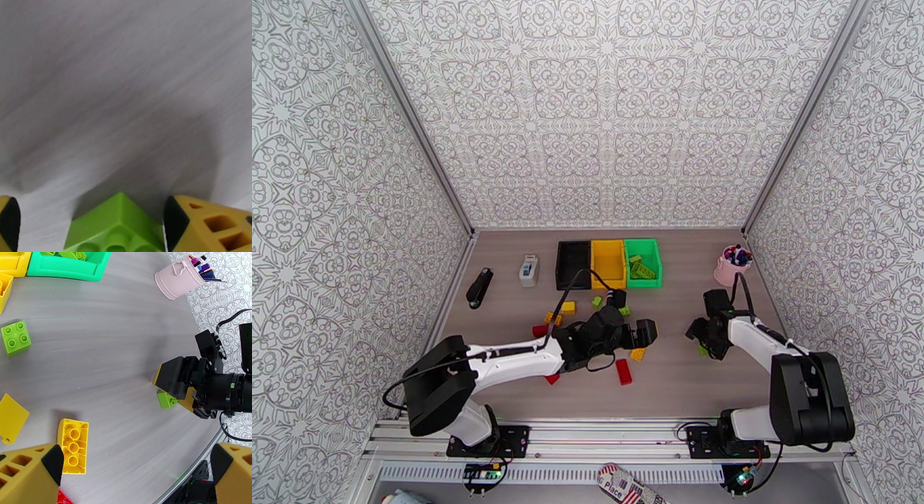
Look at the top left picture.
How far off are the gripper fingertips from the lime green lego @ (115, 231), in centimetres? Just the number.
1.8

